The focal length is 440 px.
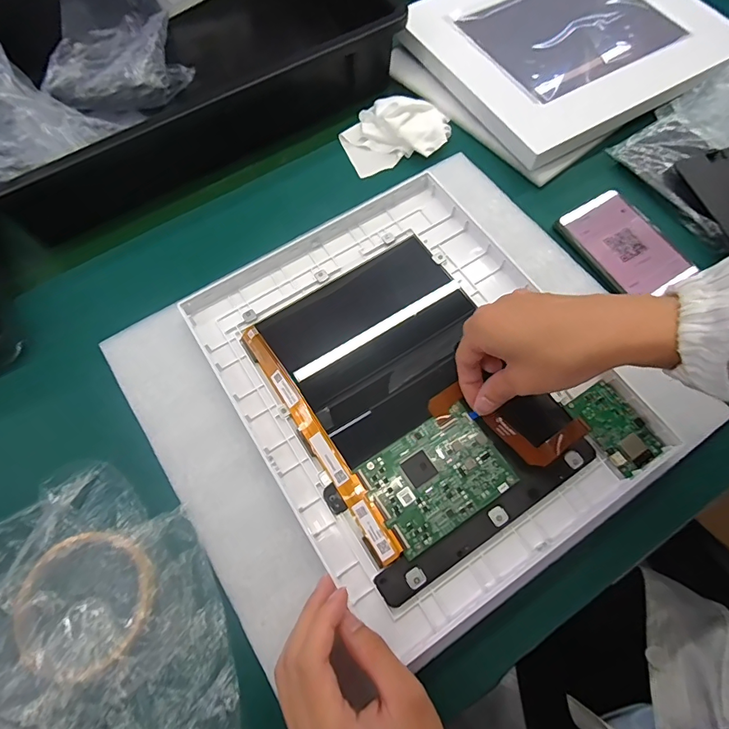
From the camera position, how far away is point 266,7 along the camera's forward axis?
0.563 meters

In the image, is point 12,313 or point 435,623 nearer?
point 435,623

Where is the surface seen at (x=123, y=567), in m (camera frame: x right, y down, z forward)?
(-0.159, 0.134, 0.291)

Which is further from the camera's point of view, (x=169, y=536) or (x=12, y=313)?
(x=12, y=313)

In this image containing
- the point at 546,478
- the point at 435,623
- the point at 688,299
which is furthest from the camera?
the point at 546,478

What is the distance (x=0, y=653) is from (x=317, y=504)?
21.4cm

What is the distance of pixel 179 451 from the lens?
1.080 ft

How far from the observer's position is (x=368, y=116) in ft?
1.484

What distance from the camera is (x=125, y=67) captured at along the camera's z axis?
0.420 m

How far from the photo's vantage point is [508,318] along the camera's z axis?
0.881 ft

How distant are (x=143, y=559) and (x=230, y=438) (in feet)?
0.314

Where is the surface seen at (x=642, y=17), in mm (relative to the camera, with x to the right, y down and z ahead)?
(293, -365, 464)

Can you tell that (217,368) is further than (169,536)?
Yes

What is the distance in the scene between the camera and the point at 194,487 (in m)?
0.316

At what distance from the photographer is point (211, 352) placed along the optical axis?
353 mm

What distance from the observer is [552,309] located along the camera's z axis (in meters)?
0.256

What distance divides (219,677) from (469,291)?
327 millimetres

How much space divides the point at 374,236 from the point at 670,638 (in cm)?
47.1

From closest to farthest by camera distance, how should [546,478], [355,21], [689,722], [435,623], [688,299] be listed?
[688,299]
[435,623]
[546,478]
[689,722]
[355,21]

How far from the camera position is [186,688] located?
269 millimetres

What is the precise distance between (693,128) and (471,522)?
441mm

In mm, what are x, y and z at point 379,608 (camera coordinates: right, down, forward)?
(10, 158, 285)

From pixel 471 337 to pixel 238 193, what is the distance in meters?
0.301
